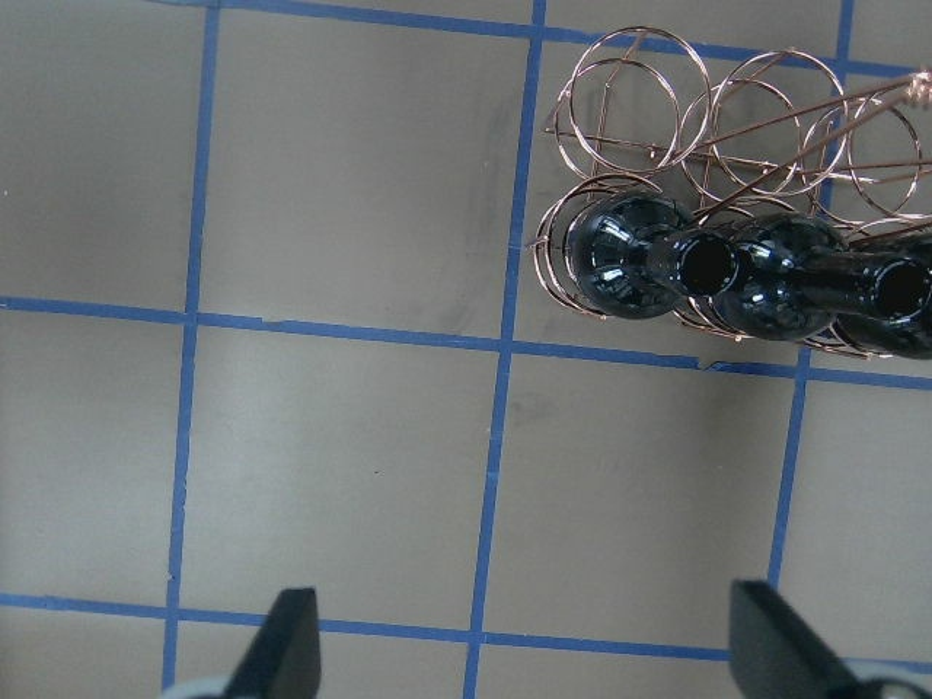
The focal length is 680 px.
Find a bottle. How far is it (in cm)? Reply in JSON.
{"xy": [635, 261], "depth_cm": 33.7}
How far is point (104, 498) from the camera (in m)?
0.53
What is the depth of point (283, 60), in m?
0.51
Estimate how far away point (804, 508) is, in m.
0.55
